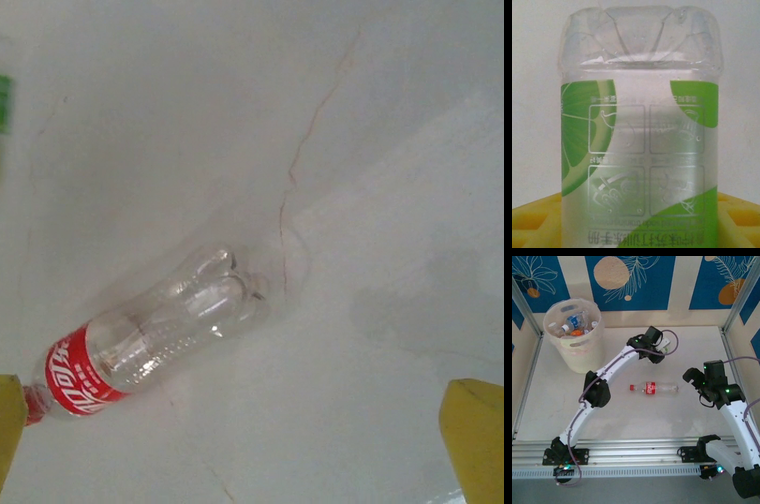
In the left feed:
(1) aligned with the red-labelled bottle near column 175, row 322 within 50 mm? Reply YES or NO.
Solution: NO
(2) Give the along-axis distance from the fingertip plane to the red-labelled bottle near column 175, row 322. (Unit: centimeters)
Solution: 14.6 cm
